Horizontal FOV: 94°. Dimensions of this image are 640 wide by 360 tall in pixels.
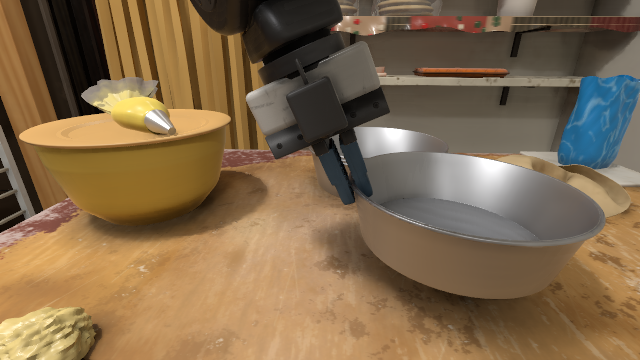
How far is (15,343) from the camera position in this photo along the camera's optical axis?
0.188 meters

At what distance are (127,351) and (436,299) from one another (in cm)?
24.2

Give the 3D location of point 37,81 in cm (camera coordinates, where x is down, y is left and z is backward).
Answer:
(-37.7, 108.1, -114.0)

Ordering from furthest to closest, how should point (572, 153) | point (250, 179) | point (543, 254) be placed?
point (572, 153), point (250, 179), point (543, 254)

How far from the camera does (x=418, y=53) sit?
1.122m

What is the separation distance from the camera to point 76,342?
0.663ft

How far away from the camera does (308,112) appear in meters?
0.199

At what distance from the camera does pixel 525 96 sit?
1.166 metres

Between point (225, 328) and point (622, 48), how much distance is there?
4.455 ft

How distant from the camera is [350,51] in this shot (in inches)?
8.03

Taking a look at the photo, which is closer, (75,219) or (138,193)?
(138,193)

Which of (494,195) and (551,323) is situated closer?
(551,323)

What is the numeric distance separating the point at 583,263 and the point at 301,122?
0.326 meters

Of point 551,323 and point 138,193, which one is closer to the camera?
point 551,323

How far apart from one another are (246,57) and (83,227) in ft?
3.011

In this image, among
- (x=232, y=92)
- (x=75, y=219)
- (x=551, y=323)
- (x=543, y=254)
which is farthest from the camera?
(x=232, y=92)

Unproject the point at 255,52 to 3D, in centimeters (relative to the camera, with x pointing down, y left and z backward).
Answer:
(-9.1, 4.6, -21.3)

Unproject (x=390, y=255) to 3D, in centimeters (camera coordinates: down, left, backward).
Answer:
(5.9, -5.5, -23.1)

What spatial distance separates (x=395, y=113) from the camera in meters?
1.206

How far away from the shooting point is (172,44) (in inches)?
41.16

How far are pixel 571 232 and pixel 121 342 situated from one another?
35.7cm

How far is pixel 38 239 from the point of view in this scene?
0.341 metres

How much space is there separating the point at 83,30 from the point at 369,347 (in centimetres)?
224.9
